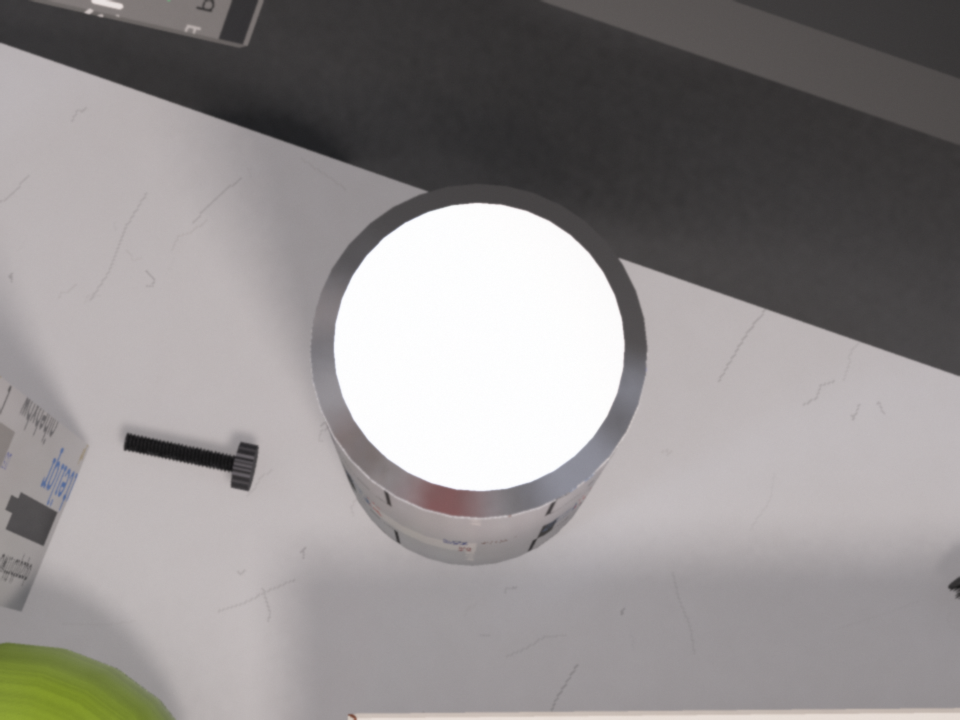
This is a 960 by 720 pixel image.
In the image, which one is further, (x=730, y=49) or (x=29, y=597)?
(x=29, y=597)

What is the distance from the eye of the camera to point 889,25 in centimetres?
55.7

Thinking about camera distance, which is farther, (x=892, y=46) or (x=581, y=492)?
(x=892, y=46)

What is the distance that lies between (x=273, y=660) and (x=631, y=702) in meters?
0.073

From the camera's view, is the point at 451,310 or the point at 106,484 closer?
the point at 451,310

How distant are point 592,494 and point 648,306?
0.041m

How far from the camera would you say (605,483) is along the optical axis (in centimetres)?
54.6

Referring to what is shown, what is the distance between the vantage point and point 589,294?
1.365 ft

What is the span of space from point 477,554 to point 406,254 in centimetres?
10.3

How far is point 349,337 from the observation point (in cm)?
41.4

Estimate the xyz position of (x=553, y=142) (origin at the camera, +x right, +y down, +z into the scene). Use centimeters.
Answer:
(1.3, -3.8, 47.0)

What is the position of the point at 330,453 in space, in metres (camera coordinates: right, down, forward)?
(-0.031, 0.019, 0.547)

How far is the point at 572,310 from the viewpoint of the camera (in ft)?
1.363

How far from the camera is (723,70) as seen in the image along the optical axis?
15.27 inches

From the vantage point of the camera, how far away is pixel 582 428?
1.355 ft

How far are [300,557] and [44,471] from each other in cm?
6.2

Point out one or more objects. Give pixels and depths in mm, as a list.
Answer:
- can (477,369): 414 mm

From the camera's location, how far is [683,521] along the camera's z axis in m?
0.546
